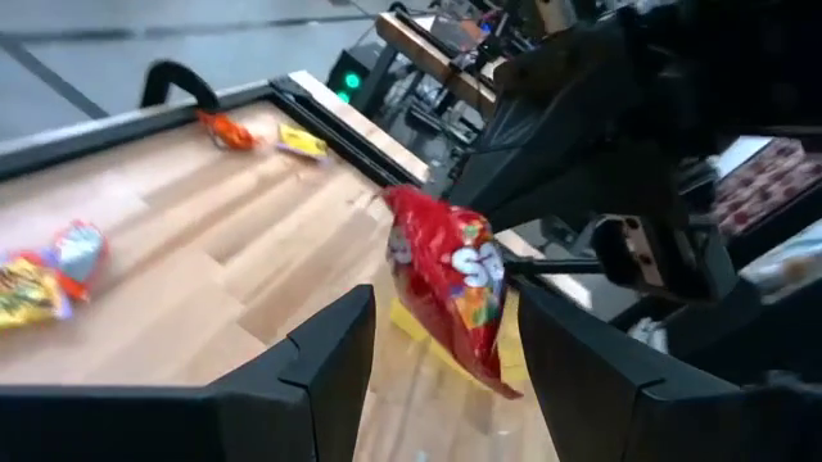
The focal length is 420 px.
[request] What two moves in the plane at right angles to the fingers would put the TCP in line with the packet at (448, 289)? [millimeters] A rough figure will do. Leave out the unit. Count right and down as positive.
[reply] [-1, -4]
